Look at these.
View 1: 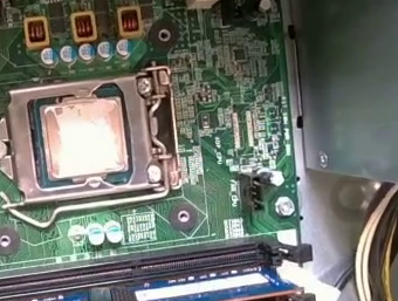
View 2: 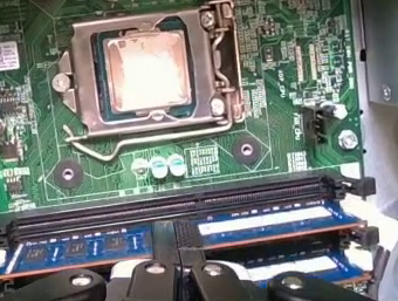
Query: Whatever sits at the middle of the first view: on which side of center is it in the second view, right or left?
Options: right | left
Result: right
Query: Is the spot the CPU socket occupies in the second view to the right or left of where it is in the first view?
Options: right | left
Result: right
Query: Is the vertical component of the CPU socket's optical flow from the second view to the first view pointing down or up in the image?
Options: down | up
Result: down
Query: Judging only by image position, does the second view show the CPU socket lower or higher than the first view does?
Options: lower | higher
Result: higher
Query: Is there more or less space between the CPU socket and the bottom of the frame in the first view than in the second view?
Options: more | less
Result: less
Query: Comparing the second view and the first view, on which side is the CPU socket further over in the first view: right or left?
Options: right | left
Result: left
